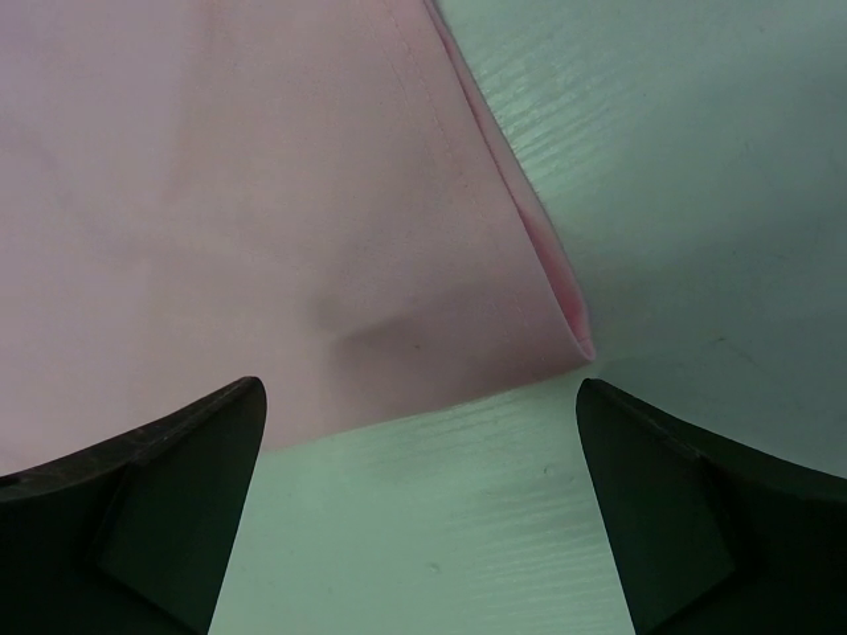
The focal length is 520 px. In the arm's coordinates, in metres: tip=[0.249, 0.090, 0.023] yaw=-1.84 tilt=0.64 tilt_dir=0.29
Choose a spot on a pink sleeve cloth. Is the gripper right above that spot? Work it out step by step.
Pink sleeve cloth: at (278, 191)
Going straight down, the gripper lands at: (436, 352)
Error right in the image ~ -0.056 m
Error up in the image ~ 0.049 m
Image right, in the arm's axes = (cos(yaw), sin(yaw)) = (cos(-1.84), sin(-1.84)) = (-0.266, -0.964)
Image up, in the arm's axes = (-sin(yaw), cos(yaw)) = (0.964, -0.266)
Move = error right * image right + error up * image up = -0.056 * (-0.266, -0.964) + 0.049 * (0.964, -0.266) = (0.062, 0.041) m
New position = tip + move = (0.249, 0.090) + (0.062, 0.041) = (0.311, 0.131) m
Length of the move = sqrt(0.062**2 + 0.041**2) = 0.074 m
Lined up (within 0.02 m)? 0.074 >= 0.02, so no
